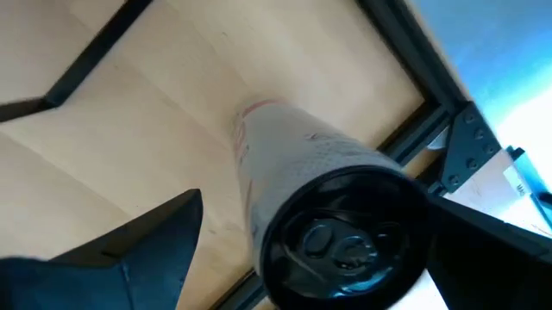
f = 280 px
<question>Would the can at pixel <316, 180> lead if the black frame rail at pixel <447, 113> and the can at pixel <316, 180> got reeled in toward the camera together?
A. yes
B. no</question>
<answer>A. yes</answer>
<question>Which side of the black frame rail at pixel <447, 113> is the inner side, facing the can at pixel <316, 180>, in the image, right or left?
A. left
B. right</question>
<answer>A. left</answer>
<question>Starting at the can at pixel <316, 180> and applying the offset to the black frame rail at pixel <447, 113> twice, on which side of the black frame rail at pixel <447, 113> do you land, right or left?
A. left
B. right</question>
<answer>B. right</answer>
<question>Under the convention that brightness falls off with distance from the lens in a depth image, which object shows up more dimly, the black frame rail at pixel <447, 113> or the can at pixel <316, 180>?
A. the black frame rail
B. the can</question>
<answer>A. the black frame rail</answer>
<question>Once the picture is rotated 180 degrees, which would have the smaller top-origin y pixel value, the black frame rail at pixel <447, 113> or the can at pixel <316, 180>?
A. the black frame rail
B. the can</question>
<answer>B. the can</answer>
